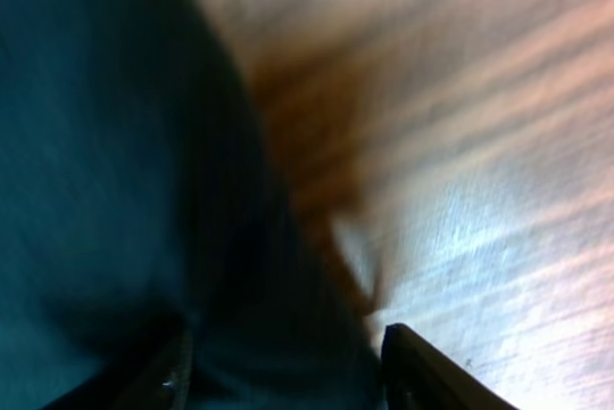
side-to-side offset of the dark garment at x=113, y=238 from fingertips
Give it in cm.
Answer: 4.4 left
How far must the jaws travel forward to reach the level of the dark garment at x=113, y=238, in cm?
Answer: 0.9
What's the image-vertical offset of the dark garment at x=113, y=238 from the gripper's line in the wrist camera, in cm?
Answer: 2.4 up
